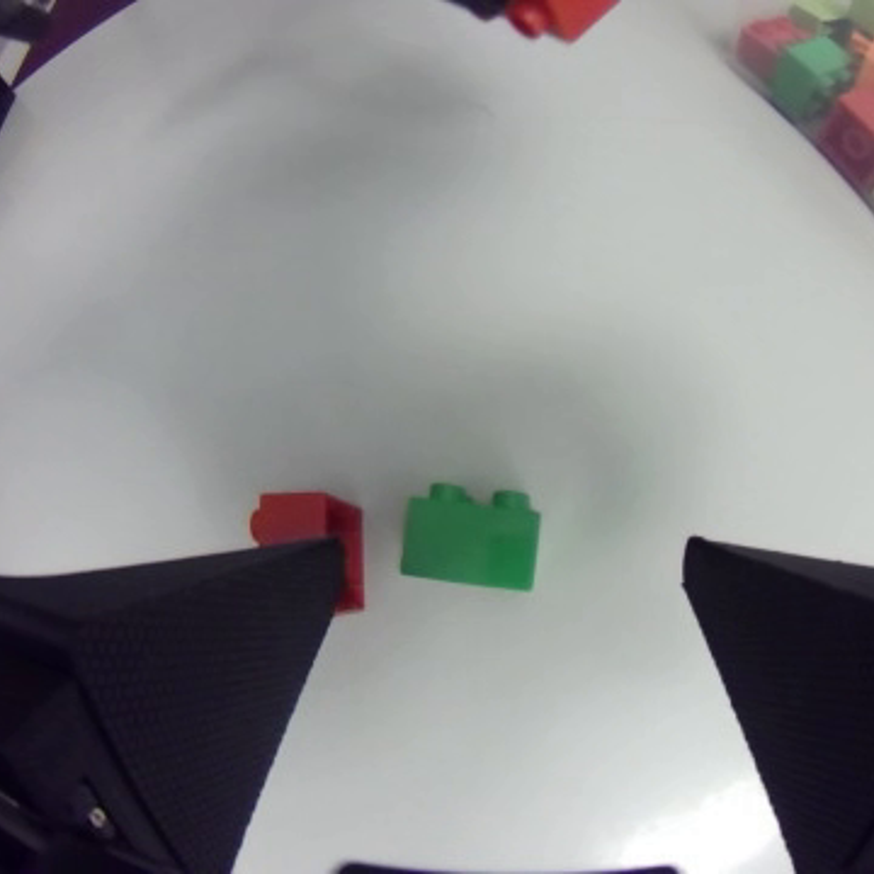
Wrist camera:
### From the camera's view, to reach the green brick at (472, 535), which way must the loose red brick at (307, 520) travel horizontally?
Right.

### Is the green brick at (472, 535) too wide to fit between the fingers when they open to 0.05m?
No.

